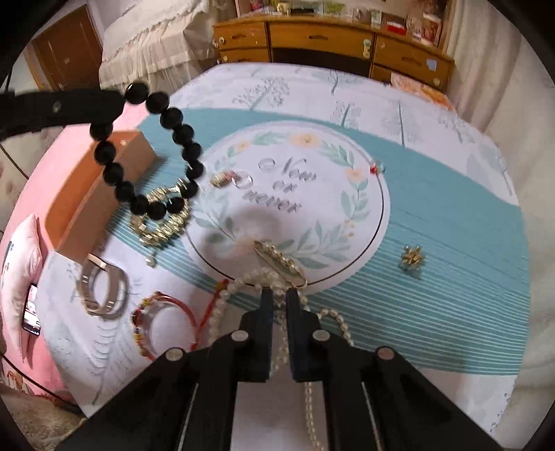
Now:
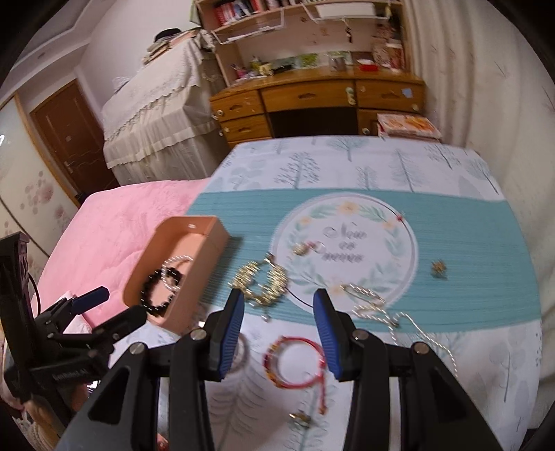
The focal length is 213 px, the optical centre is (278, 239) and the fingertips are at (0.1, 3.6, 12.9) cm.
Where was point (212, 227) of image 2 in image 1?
[130, 142]
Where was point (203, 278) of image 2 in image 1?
[112, 201]
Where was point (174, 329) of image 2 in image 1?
[74, 257]
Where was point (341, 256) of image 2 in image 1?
[270, 199]
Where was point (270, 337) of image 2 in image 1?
[148, 287]
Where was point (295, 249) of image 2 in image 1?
[213, 178]
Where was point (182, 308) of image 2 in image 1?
[83, 234]
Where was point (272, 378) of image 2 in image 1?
[138, 340]
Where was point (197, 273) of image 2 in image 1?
[104, 194]
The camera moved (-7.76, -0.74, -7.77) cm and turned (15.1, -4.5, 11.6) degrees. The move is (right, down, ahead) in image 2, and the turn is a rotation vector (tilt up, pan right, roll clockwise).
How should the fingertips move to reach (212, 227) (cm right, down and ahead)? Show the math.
In image 1: (130, 142)
Lens distortion: too large to triangulate
Depth by eye ≈ 29.8 cm
Right of the camera ≈ -9.6 cm
Down from the camera ≈ -1.8 cm
From the fingertips = (right, down, depth) - fingertips = (-9.6, -1.8, 29.8) - (0.1, 3.6, 12.9) = (-9.7, -5.4, 16.9) cm
Is that point where the fingertips would close? no
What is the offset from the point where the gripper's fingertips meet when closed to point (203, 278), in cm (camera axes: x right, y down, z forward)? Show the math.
In image 1: (112, 201)
Lens distortion: too large to triangulate
Depth by eye ≈ 28.8 cm
Right of the camera ≈ -10.7 cm
Down from the camera ≈ 5.6 cm
From the fingertips = (right, down, depth) - fingertips = (-10.7, 5.6, 28.8) - (0.1, 3.6, 12.9) = (-10.8, 2.0, 15.9) cm
Is that point where the fingertips would close? no
